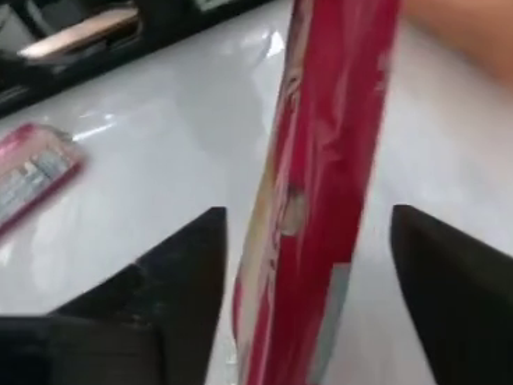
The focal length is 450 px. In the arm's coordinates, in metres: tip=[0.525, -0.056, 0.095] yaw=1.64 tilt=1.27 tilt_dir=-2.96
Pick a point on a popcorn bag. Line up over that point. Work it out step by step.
Popcorn bag: pixel (312, 190)
Where the gripper would land: (379, 379)
Offset right in the image ≈ 0.007 m (measured in the arm's xy plane; from this camera angle, the point appears left of the landing spot)
Offset up in the image ≈ -0.014 m (measured in the arm's xy plane; from this camera angle, the point appears above the landing spot)
Image right, in the arm's axes = (cos(yaw), sin(yaw)) = (cos(1.64), sin(1.64)) = (-0.069, 0.998)
Image up, in the arm's axes = (-sin(yaw), cos(yaw)) = (-0.998, -0.069)
Move = offset right × image right + offset up × image up = 0.007 × (-0.069, 0.998) + (-0.014) × (-0.998, -0.069) = (0.013, 0.008) m
New position = tip + move = (0.525, -0.056) + (0.013, 0.008) = (0.538, -0.048) m
Length of the move = √(0.013² + 0.008²) = 0.015 m
Already lined up (within 0.02 m)? 0.015 < 0.02, so yes
